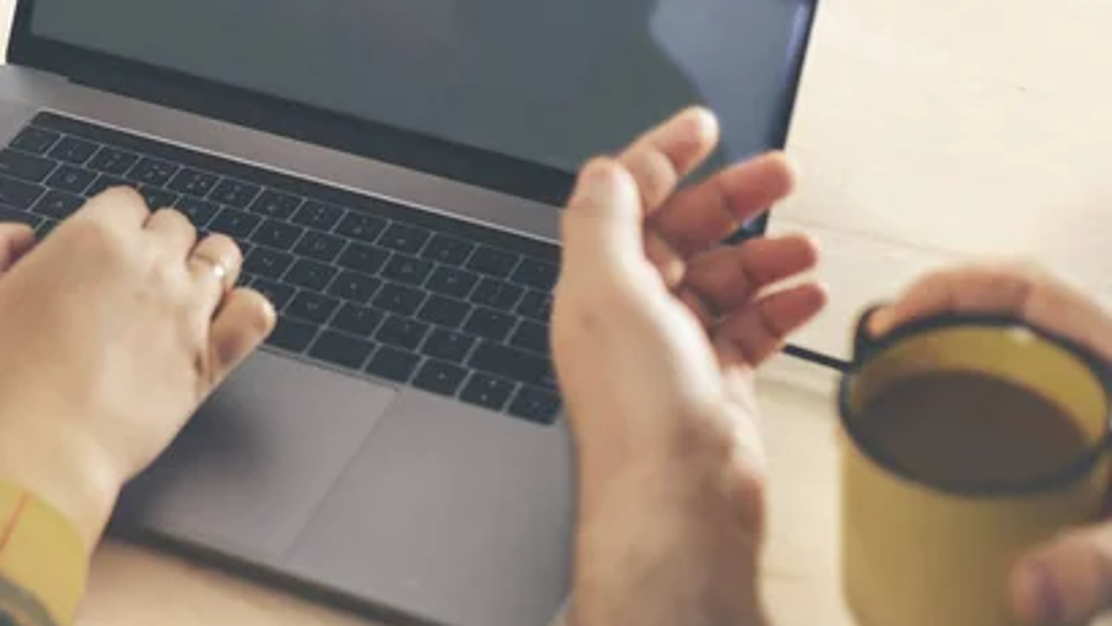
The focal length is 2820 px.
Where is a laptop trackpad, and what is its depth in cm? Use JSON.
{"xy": [256, 458], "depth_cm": 108.9}
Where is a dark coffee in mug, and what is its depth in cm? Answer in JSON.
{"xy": [971, 431], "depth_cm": 96.0}
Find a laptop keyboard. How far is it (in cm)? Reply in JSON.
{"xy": [308, 262], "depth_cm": 117.6}
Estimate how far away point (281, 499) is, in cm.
107.1
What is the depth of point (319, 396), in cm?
111.4
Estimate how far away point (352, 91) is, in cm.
123.5
